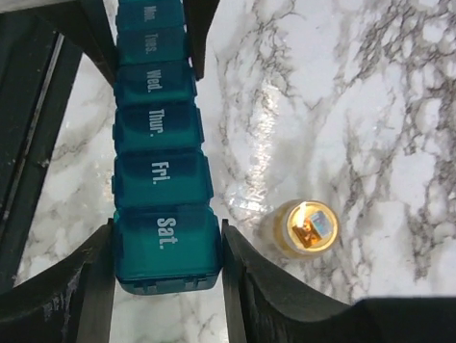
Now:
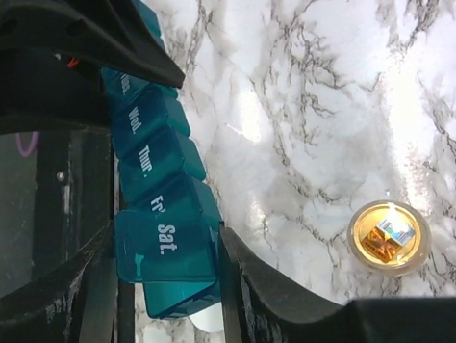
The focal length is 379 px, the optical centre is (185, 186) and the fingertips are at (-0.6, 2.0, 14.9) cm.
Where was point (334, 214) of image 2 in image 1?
[251, 199]
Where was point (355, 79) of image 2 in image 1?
[302, 95]
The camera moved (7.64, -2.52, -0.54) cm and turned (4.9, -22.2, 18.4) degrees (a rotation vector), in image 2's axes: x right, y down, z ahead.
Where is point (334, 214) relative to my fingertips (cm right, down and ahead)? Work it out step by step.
Same point in image 1: (251, 199)
Lens distortion: small
With the camera's turn undone = (251, 199) rotated by (-4.9, 22.2, -18.4) degrees = (427, 185)
Shift in x = 427 − 334 = 93 px
Pixels from centre = 427 − 185 = 242 px
Depth = (focal length × move right − pixels from centre × move ahead) / shift = (379 × 7.64 − 242 × (-0.54)) / 93 = (2895.56 − (-130.68)) / 93 = 3026.24 / 93 = 32.5 cm
Right of the camera = (x − centre x) × depth / focal length = (334 − 185) × 32.5 / 379 = 12.8 cm
Down from the camera = (y − centre y) × depth / focal length = (214 − 186) × 32.5 / 379 = 2.4 cm
From the fingertips = (right, down, depth) − fingertips = (12.8, 2.4, 32.5) − (-0.6, 2.0, 14.9) = (13.4, 0.4, 17.6) cm
Is that point where the fingertips would close? no
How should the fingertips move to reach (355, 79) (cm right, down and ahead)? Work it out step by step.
Same point in image 1: (302, 95)
Lens distortion: small
With the camera's turn undone = (302, 95) rotated by (-4.9, 22.2, -18.4) degrees = (447, 49)
Shift in x = 447 − 355 = 92 px
Pixels from centre = 447 − 185 = 262 px
Depth = (focal length × move right − pixels from centre × move ahead) / shift = (379 × 7.64 − 262 × (-0.54)) / 92 = (2895.56 − (-141.48)) / 92 = 3037.04 / 92 = 33.0 cm
Right of the camera ≈ 15.0 cm
Down from the camera ≈ -9.4 cm
From the fingertips = (right, down, depth) − fingertips = (15.0, -9.4, 33.0) − (-0.6, 2.0, 14.9) = (15.6, -11.4, 18.1) cm
Is that point where the fingertips would close? no
